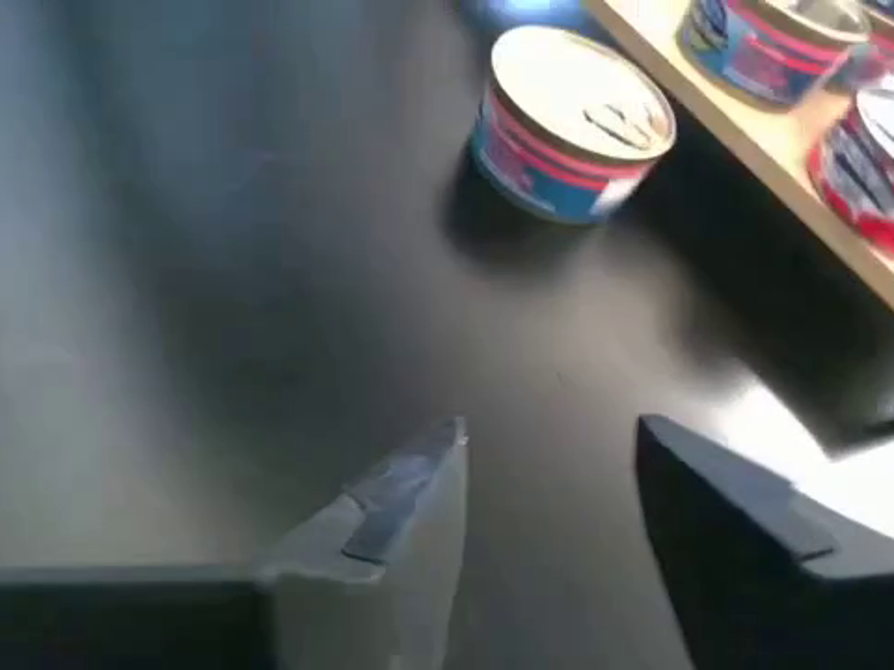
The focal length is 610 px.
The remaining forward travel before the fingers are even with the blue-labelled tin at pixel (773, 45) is 21.0 centimeters.
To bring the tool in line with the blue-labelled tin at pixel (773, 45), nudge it right.
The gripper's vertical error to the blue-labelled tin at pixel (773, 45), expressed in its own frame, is 8.4 centimeters up.
